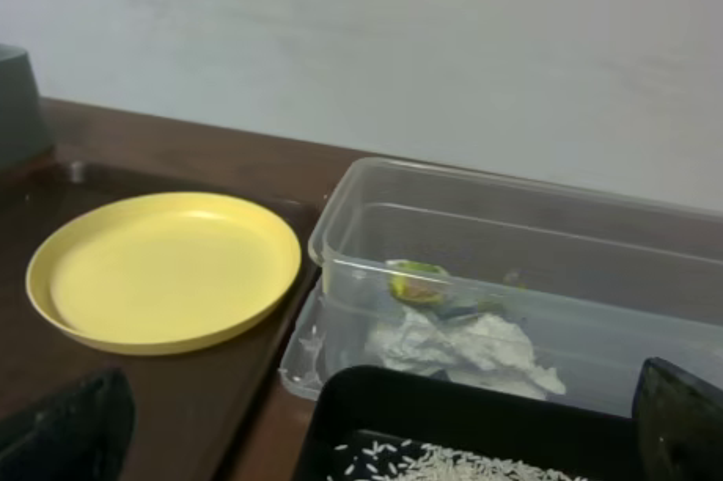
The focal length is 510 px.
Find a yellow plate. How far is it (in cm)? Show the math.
Location: (162, 272)
Opposite edges: (27, 274), (296, 274)
Apparent size = 296 − 27 = 269 px
True size ≈ 18.1 cm
Distance from the camera = focal length × true size / apparent size = 510 × 18.1 / 269 = 34.3 cm
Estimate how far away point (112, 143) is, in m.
0.575
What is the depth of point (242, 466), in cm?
25.7
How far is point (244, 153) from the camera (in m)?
0.589
